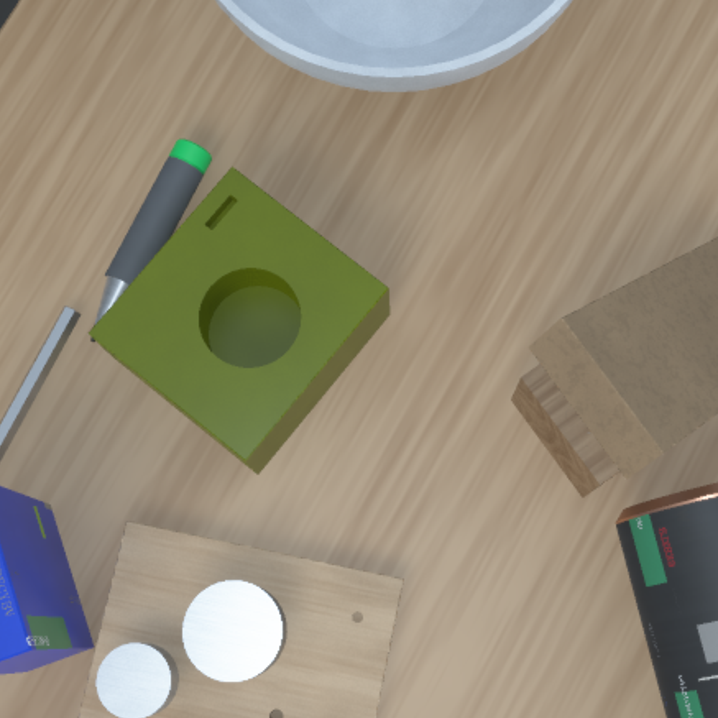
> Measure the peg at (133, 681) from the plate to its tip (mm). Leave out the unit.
19
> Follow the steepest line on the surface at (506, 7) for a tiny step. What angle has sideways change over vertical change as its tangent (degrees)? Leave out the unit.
46
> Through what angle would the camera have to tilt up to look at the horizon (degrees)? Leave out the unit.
78
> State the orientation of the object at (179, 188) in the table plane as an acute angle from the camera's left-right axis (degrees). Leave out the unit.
64
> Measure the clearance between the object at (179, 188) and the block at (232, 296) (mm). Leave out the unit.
6
